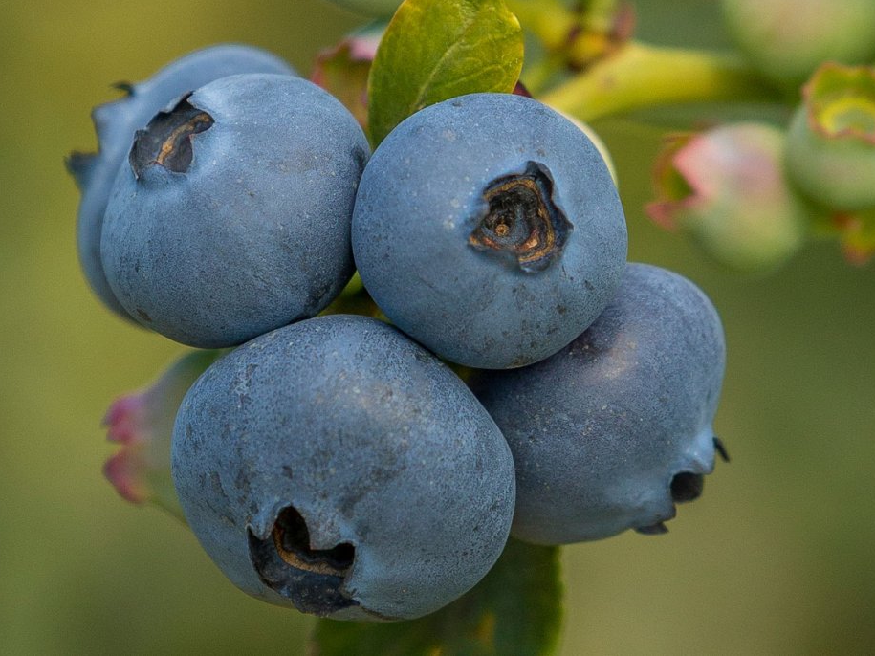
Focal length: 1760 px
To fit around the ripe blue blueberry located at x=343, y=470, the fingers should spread 16 mm.
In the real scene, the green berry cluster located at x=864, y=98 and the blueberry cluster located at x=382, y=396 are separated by 39 mm, point to point.
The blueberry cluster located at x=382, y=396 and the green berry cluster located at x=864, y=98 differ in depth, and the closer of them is the blueberry cluster.
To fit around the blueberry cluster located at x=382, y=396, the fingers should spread 33 mm.
